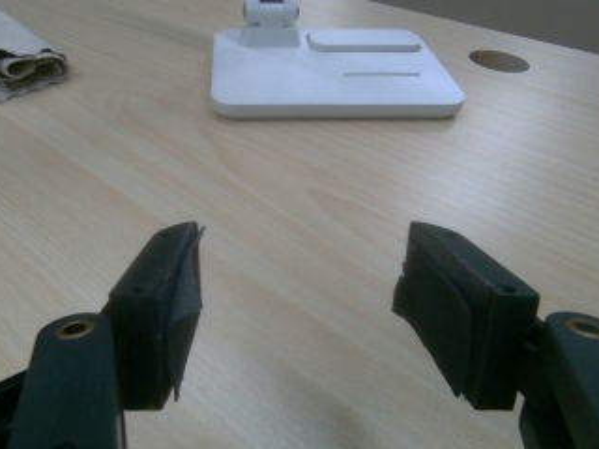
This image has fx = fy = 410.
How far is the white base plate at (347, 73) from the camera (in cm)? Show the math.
Physical span ≈ 16.4 cm
Opposite edges: (214, 72), (446, 72)
Span in pixels = 446 − 214 = 232 px
Depth = focal length × physical span / span in pixels = 410 × 16.4 / 232 = 29.0 cm
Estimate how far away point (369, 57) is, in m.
0.303
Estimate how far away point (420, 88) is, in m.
0.272
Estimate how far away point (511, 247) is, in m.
0.189
